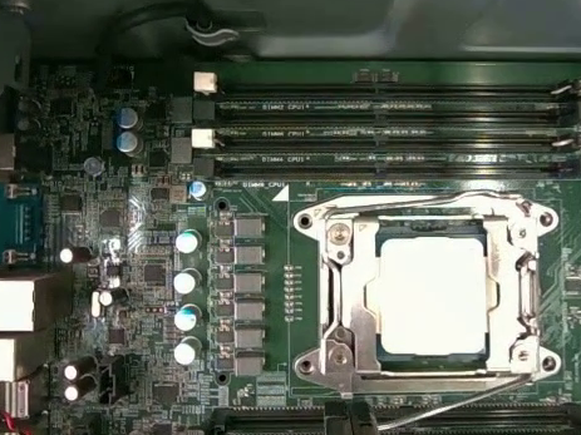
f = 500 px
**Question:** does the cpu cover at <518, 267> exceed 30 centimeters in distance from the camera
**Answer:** No

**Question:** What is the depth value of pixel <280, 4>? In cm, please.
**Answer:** 15.5 centimeters

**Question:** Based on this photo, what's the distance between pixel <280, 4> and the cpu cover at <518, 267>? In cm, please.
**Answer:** 12.9 centimeters

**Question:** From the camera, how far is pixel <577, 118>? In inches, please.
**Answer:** 6.8 inches

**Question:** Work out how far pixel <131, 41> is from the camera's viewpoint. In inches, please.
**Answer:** 7.0 inches

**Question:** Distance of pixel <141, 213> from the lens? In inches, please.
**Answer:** 7.6 inches

